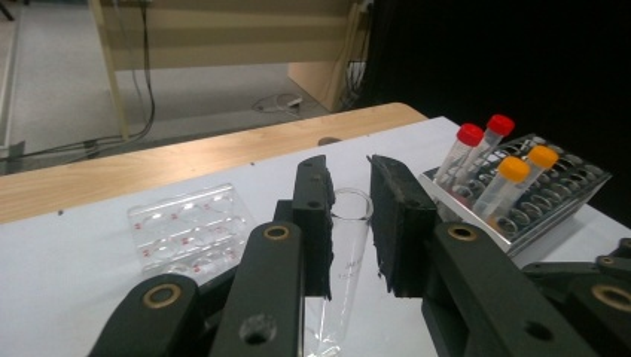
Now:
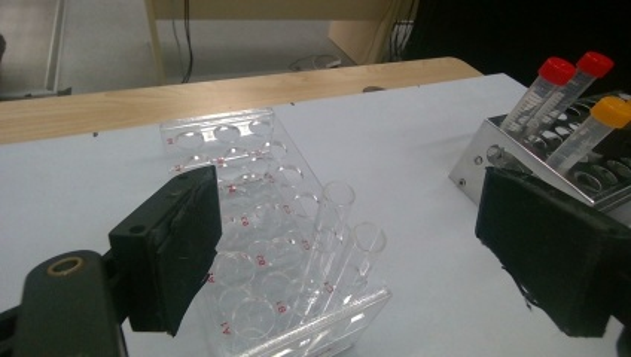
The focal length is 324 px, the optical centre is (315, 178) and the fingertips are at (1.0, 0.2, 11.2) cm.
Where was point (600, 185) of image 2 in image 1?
[515, 227]
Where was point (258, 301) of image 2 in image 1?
out of view
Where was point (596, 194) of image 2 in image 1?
[512, 235]
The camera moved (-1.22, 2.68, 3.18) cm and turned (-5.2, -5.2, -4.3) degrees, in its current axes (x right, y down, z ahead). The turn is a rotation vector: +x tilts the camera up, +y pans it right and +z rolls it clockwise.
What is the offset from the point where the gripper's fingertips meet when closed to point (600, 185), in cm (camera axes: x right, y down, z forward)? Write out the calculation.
Same point in image 1: (515, 227)
Lens distortion: small
Corrected for the turn = (515, 227) rotated by (5.2, 5.2, 4.3) degrees = (552, 216)
Parallax in x = 552 − 600 = -48 px
Pixels from centre = 552 − 315 = 237 px
Depth = (focal length × move right − pixels from centre × move ahead) / parallax = (324 × (-1.22) − 237 × 3.18) / (-48) = (-395.28 − 753.66) / (-48) = -1148.94 / (-48) = 23.9 cm
Right of the camera ≈ 21.3 cm
Down from the camera ≈ 0.5 cm
Offset = (right, down, depth) − fingertips = (21.3, 0.5, 23.9) − (1.0, 0.2, 11.2) = (20.3, 0.3, 12.7) cm
Between the fingers? no
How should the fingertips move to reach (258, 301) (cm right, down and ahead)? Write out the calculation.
Same point in image 1: out of view, so can't triangulate
Depth ≈ 14.2 cm
Right of the camera = (x − centre x) × depth / focal length = (258 − 315) × 14.2 / 324 = -2.5 cm
Down from the camera = (y − centre y) × depth / focal length = (301 − 178) × 14.2 / 324 = 5.4 cm
Offset = (right, down, depth) − fingertips = (-2.5, 5.4, 14.2) − (1.0, 0.2, 11.2) = (-3.5, 5.2, 3.0) cm
Between the fingers? no
